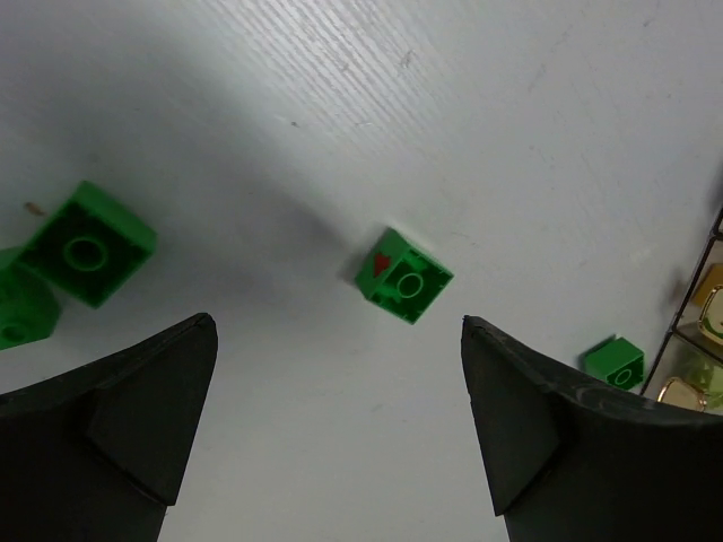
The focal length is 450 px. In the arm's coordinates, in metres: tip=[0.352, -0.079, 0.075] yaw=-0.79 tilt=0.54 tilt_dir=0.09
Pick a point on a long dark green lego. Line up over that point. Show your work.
Long dark green lego: at (94, 243)
Going straight down, the gripper lands at: (292, 251)
Offset right in the image: about -0.074 m
Offset up in the image: about 0.022 m
Image right, in the arm's axes = (cos(yaw), sin(yaw)) = (cos(-0.79), sin(-0.79)) = (0.704, -0.710)
Image up, in the arm's axes = (-sin(yaw), cos(yaw)) = (0.710, 0.704)
Move = offset right * image right + offset up * image up = -0.074 * (0.704, -0.710) + 0.022 * (0.710, 0.704) = (-0.036, 0.068) m
Goal = tip + move = (0.352, -0.079) + (-0.036, 0.068) = (0.316, -0.011) m
Length of the move = sqrt((-0.036)^2 + 0.068^2) = 0.077 m
Already lined up (within 0.02 m)? 0.077 >= 0.02, so no
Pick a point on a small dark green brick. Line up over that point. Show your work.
Small dark green brick: at (616, 361)
Going straight down, the gripper lands at: (292, 251)
Offset right in the image: about 0.208 m
Offset up in the image: about -0.104 m
Image right, in the arm's axes = (cos(yaw), sin(yaw)) = (cos(-0.79), sin(-0.79)) = (0.704, -0.710)
Image up, in the arm's axes = (-sin(yaw), cos(yaw)) = (0.710, 0.704)
Move = offset right * image right + offset up * image up = 0.208 * (0.704, -0.710) + (-0.104) * (0.710, 0.704) = (0.073, -0.221) m
Goal = tip + move = (0.352, -0.079) + (0.073, -0.221) = (0.425, -0.300) m
Length of the move = sqrt(0.073^2 + (-0.221)^2) = 0.233 m
Already lined up (within 0.02 m)? 0.233 >= 0.02, so no
